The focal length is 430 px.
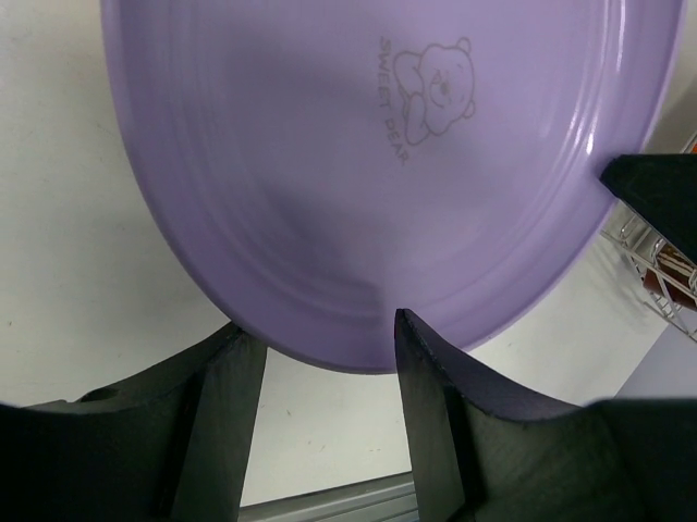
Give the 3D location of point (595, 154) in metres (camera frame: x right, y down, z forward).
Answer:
(0.109, -0.048, 0.185)

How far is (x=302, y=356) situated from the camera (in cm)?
14.0

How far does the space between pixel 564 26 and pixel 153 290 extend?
0.621ft

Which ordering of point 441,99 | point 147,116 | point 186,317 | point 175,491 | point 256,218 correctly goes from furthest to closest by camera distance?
1. point 186,317
2. point 441,99
3. point 256,218
4. point 147,116
5. point 175,491

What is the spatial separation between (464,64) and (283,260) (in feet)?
0.314

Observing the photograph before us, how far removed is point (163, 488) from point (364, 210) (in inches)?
4.33

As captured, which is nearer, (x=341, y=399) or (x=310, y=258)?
(x=310, y=258)

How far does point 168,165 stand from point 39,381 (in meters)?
0.110

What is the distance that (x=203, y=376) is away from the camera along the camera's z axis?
0.086m

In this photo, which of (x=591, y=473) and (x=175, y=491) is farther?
(x=175, y=491)

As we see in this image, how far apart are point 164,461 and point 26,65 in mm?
110

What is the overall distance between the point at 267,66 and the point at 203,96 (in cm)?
2.1

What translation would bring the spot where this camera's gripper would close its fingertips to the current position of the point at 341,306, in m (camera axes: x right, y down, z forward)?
(0.004, -0.002, 0.011)

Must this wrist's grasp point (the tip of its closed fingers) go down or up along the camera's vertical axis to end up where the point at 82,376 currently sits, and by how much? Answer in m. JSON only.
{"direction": "down", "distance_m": 0.026}

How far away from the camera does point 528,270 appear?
19.3cm

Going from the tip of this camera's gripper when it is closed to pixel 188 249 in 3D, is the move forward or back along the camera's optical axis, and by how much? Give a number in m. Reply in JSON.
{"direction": "back", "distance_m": 0.041}

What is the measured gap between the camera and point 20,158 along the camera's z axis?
0.396 ft

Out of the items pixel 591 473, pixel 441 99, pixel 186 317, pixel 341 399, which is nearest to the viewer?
pixel 591 473

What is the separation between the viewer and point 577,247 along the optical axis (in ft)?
0.627

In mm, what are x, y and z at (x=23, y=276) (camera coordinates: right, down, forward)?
(-104, 4, 136)

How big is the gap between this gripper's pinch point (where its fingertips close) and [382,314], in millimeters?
30

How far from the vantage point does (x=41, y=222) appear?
0.131 meters

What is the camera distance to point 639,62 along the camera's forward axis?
0.561 feet

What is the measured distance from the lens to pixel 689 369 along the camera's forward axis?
1.994 ft

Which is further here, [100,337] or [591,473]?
[100,337]

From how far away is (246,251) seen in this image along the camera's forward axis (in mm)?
131

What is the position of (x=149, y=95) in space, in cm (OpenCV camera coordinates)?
(-4.5, -3.9, 9.7)
